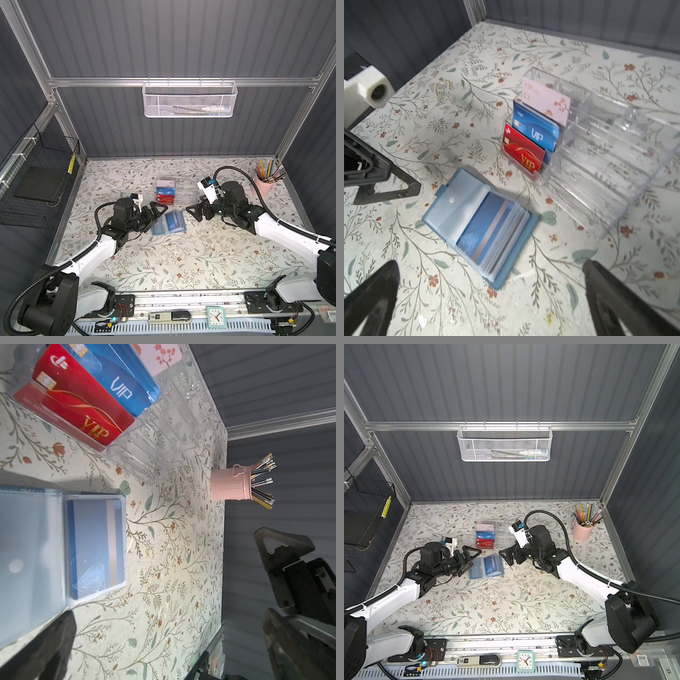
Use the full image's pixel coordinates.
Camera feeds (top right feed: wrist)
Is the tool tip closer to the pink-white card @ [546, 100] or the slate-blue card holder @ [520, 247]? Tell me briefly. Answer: It's the slate-blue card holder that's closer.
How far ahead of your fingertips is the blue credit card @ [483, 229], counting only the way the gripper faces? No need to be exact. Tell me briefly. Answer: I'd say 13cm.
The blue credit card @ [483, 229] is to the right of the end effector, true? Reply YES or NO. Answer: NO
